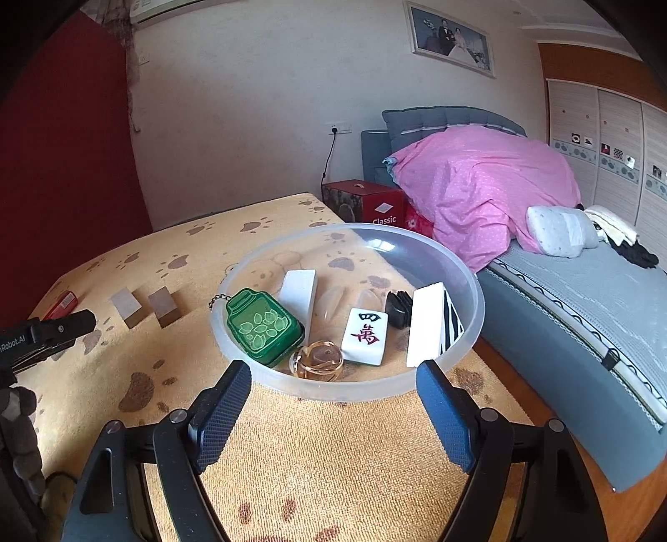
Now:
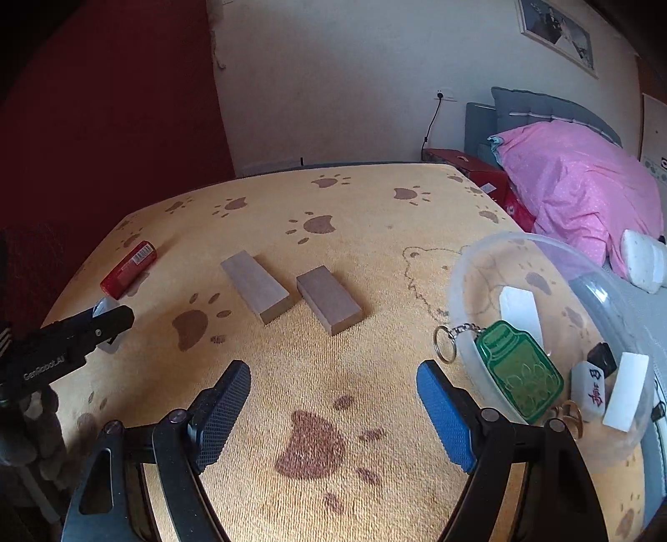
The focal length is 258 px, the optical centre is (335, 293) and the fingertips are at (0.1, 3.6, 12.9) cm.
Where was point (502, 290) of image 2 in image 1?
[286, 275]
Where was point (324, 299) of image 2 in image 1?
[157, 305]
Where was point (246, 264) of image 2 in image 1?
[124, 296]
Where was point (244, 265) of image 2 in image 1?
[123, 296]
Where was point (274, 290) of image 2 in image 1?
[134, 306]
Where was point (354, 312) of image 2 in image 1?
[172, 309]
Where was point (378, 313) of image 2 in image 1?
[193, 310]
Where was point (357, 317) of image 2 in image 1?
[176, 313]
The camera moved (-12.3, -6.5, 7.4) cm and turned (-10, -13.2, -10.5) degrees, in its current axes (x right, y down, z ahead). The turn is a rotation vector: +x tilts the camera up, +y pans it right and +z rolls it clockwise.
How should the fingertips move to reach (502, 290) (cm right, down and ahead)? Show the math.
In image 1: (286, 275)
Lens distortion: too large to triangulate
Depth by eye: about 18.5 cm
Right of the camera: about 14.2 cm
Down from the camera: about -0.3 cm
Offset = (right, down, depth) - fingertips = (14.2, -0.3, 18.5) - (0.1, 3.6, 12.9) = (14.1, -3.9, 5.6) cm
Between the fingers? no
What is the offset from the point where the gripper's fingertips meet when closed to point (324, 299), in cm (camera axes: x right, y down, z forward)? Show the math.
In image 1: (157, 305)
Lens distortion: too large to triangulate
Depth by eye: about 19.5 cm
Right of the camera = (x - centre x) * depth / focal length = (324 - 335) * 19.5 / 258 = -0.8 cm
Down from the camera = (y - centre y) * depth / focal length = (299 - 293) * 19.5 / 258 = 0.5 cm
Offset = (right, down, depth) - fingertips = (-0.8, 0.5, 19.5) - (0.1, 3.6, 12.9) = (-0.9, -3.1, 6.6) cm
Between the fingers? no
